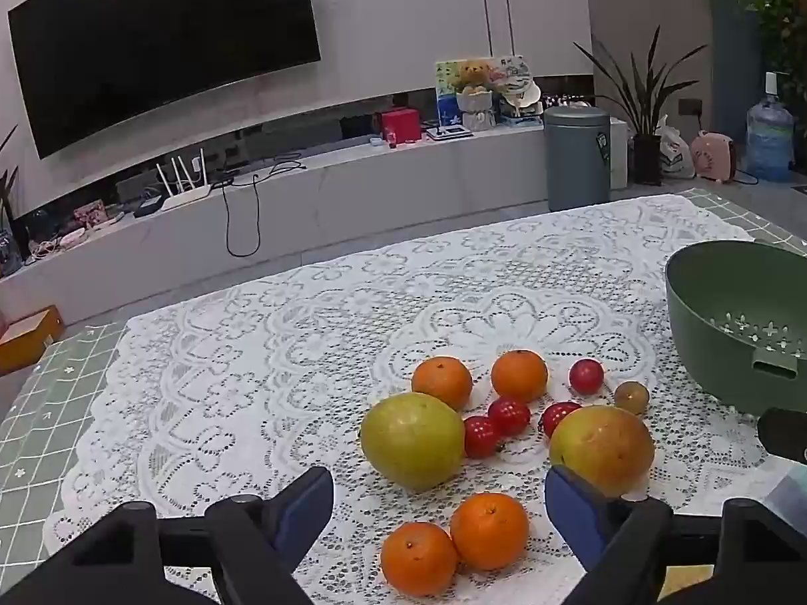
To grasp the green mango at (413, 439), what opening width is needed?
7.2 cm
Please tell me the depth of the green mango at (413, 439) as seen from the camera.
30.8 cm
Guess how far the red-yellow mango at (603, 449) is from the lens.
27.9 cm
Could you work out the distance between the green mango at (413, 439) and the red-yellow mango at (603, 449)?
11.6 cm
